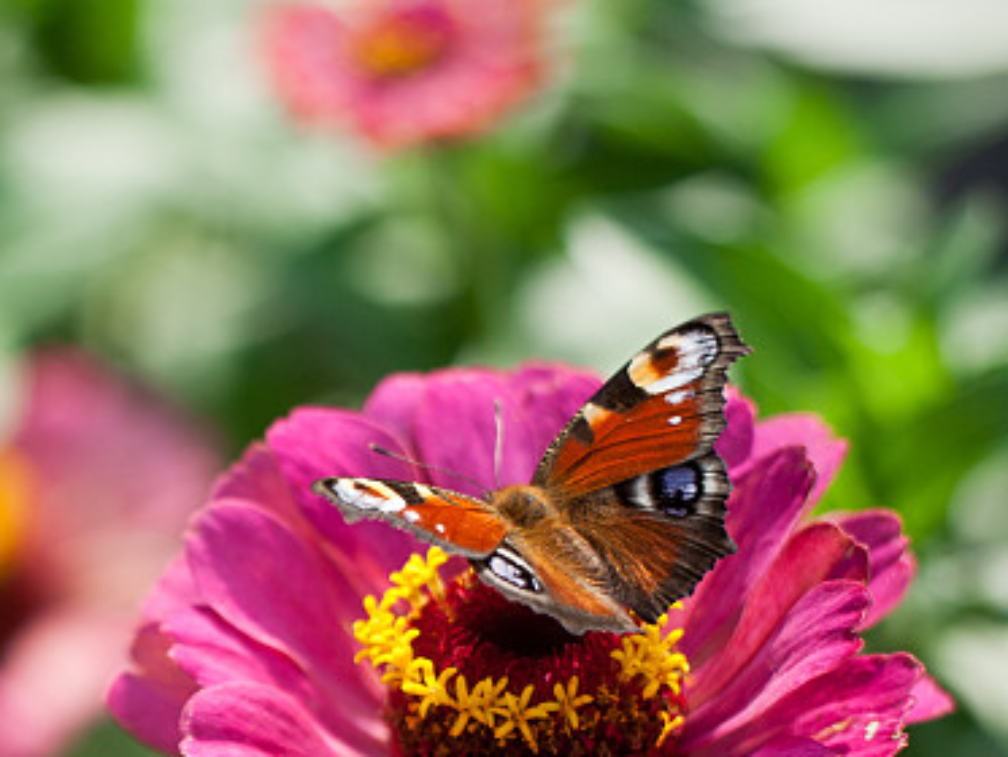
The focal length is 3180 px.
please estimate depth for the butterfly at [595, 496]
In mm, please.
293 mm
